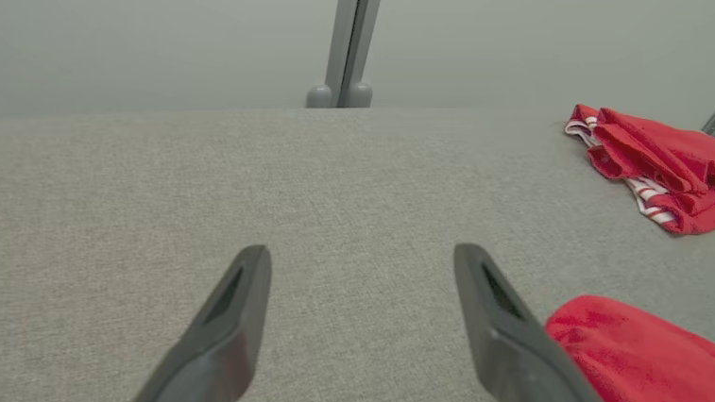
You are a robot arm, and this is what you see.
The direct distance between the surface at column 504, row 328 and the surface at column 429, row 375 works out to 17 centimetres.
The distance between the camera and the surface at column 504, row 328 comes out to 8 centimetres.
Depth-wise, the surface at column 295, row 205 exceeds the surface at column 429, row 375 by 8 centimetres.
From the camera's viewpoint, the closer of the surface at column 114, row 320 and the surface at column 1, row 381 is the surface at column 1, row 381.
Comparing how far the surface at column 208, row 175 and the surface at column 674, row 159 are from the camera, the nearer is the surface at column 208, row 175.
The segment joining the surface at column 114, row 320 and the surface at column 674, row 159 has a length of 45 centimetres.
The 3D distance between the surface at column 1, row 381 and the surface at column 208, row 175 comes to 17 centimetres.
